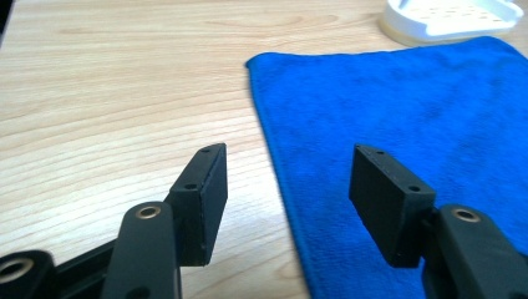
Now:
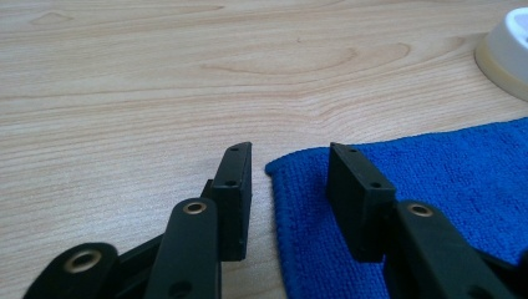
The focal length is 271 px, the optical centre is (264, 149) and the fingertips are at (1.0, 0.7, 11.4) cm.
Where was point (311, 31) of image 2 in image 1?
[274, 7]
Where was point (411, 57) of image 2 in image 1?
[337, 22]
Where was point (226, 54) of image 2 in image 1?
[220, 16]
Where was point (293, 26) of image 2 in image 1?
[262, 5]
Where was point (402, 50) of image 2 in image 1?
[332, 18]
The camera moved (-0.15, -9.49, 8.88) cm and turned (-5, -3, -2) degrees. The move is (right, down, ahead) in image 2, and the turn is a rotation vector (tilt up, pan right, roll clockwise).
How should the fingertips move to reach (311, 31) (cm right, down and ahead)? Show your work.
In image 1: (274, 7)
Lens distortion: small
Corrected for the turn = (274, 7) rotated by (5, 3, 2) degrees = (295, -25)
Shift in y = -25 − 31 = -56 px
Pixels from centre = -25 − 149 = -174 px
Depth = (focal length × move down − pixels from centre × move ahead) ÷ shift = (271 × (-9.49) − (-174) × 8.88) ÷ (-56) = (-2571.79 − (-1545.12)) ÷ (-56) = -1026.67 ÷ (-56) = 18.3 cm
Right of the camera = (x − centre x) × depth ÷ focal length = (311 − 264) × 18.3 ÷ 271 = 3.2 cm
Down from the camera = (y − centre y) × depth ÷ focal length = (31 − 149) × 18.3 ÷ 271 = -8.0 cm
From the fingertips = (right, down, depth) − fingertips = (3.2, -8.0, 18.3) − (1.0, 0.7, 11.4) = (2.2, -8.7, 6.9) cm
Is that point where the fingertips would close? no
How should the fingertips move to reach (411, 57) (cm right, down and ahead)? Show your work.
In image 1: (337, 22)
Lens distortion: small
Corrected for the turn = (337, 22) rotated by (5, 3, 2) degrees = (361, -7)
Shift in y = -7 − 57 = -64 px
Pixels from centre = -7 − 149 = -156 px
Depth = (focal length × move down − pixels from centre × move ahead) ÷ shift = (271 × (-9.49) − (-156) × 8.88) ÷ (-64) = (-2571.79 − (-1385.28)) ÷ (-64) = -1186.51 ÷ (-64) = 18.5 cm
Right of the camera = (x − centre x) × depth ÷ focal length = (411 − 264) × 18.5 ÷ 271 = 10.0 cm
Down from the camera = (y − centre y) × depth ÷ focal length = (57 − 149) × 18.5 ÷ 271 = -6.3 cm
From the fingertips = (right, down, depth) − fingertips = (10.0, -6.3, 18.5) − (1.0, 0.7, 11.4) = (9.0, -7.0, 7.1) cm
Is that point where the fingertips would close? no
